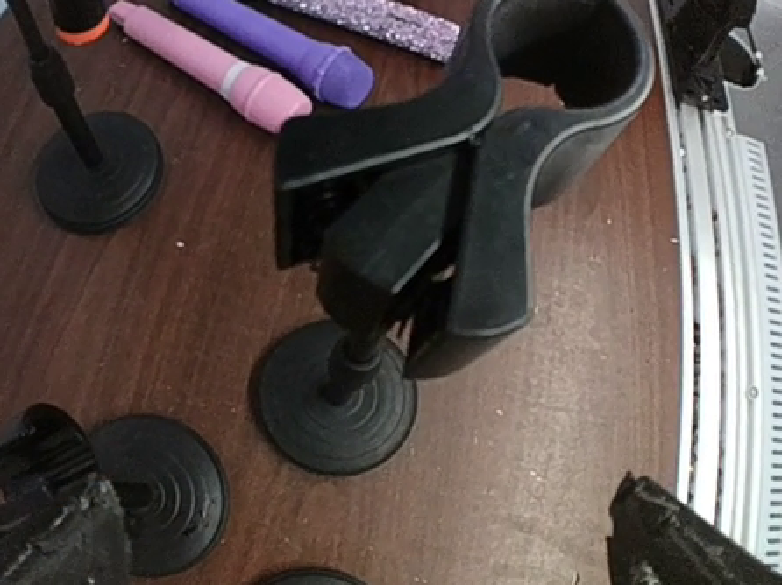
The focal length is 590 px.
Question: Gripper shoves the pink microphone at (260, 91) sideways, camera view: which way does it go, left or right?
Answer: left

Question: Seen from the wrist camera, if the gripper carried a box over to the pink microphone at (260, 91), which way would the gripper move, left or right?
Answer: left

